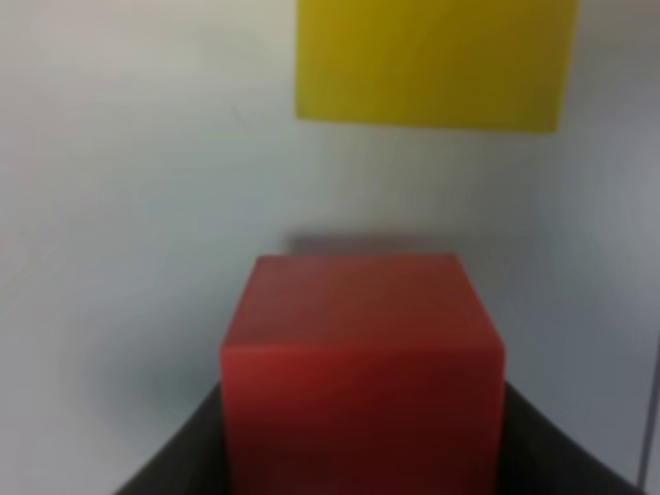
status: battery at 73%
How far from the camera would you say the spot at (609, 31) is in centimeters? Digits only. Answer: 12.6
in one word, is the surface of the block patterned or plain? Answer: plain
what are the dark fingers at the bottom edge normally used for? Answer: they're used for gripping and holding things.
How much depth separates the spot at (341, 350) from the spot at (632, 436) in centimeters? Digits only. Answer: 6.3
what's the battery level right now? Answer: it's at 73%
Is the red cube located at (362, 362) nearer the camera than the spot at (156, 79) is? Answer: Yep.
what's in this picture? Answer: a red block is held between dark gripper fingers above a pale surface, with a flat-looking yellow shape near the top.
